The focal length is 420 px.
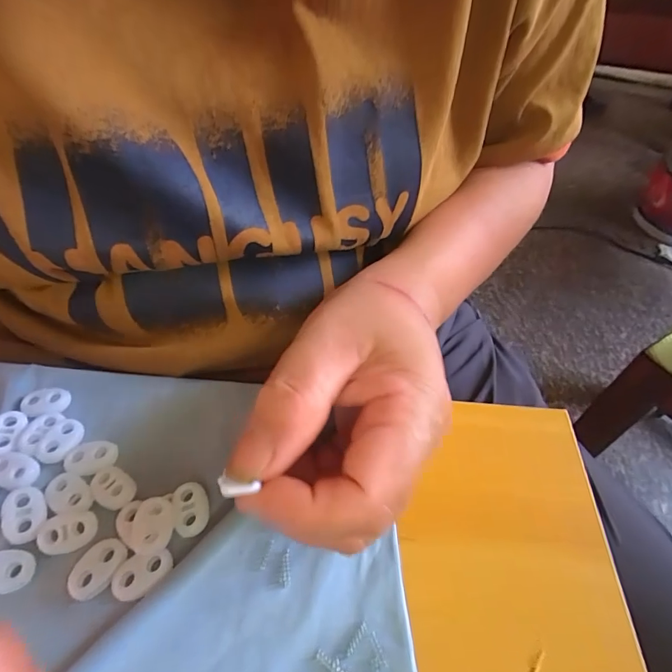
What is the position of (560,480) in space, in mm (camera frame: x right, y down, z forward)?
(108, 70, 202)

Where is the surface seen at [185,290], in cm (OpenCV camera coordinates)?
(-7.7, -2.3, 21.6)

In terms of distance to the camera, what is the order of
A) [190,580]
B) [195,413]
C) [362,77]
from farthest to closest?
1. [195,413]
2. [362,77]
3. [190,580]

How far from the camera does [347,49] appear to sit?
18.0 centimetres

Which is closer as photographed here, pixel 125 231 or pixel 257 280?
pixel 125 231

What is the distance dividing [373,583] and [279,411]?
87 mm

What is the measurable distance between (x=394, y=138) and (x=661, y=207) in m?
1.518

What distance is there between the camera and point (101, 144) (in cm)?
15.4

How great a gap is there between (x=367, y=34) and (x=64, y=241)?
0.505ft

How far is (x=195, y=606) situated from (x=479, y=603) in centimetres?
13.4

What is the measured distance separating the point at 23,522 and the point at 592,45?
1.233 feet

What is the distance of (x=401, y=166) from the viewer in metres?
0.208

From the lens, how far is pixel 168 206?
0.568 feet

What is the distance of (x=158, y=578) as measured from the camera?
6.37 inches

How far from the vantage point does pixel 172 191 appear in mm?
170

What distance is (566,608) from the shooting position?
0.179 metres

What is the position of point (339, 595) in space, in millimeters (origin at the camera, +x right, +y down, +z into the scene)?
(1, 99, 161)

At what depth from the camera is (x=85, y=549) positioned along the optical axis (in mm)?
169

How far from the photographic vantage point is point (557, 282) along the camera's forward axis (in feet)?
3.631

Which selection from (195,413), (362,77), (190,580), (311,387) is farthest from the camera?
(195,413)

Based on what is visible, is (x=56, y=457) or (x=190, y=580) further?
(x=56, y=457)
